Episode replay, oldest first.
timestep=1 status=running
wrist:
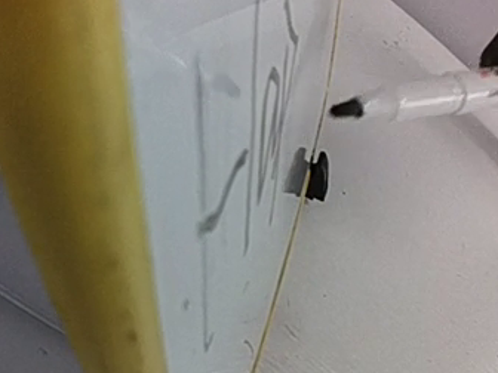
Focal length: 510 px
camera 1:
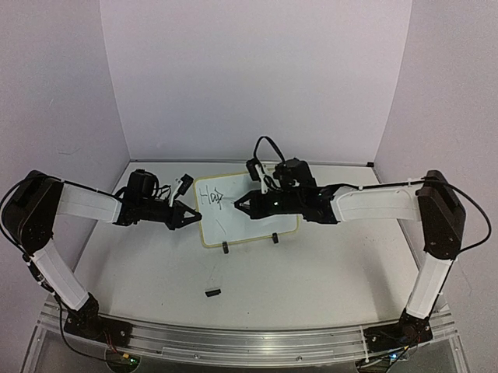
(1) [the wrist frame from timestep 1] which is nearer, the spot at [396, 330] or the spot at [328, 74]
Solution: The spot at [396, 330]
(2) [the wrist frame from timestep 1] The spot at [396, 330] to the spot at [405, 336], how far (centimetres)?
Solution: 0.8 cm
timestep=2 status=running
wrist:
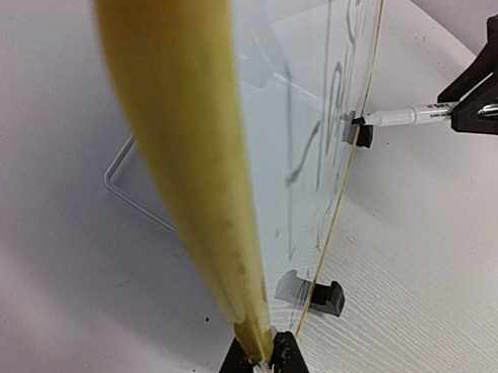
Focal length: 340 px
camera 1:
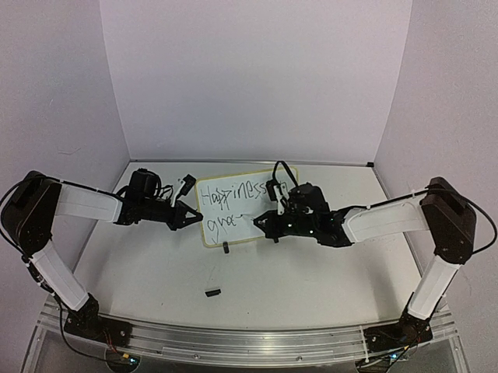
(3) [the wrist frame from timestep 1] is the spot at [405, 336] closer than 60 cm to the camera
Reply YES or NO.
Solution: YES
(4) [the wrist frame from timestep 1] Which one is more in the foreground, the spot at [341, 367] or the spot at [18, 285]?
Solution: The spot at [18, 285]
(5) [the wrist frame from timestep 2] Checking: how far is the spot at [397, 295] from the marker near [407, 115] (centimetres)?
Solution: 14.8 cm
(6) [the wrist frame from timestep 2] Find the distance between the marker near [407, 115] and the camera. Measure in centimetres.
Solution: 16.1 cm
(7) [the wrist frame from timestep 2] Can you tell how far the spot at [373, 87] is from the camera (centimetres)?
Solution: 35.6 cm
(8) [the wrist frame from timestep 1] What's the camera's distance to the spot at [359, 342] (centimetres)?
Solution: 27.6 cm
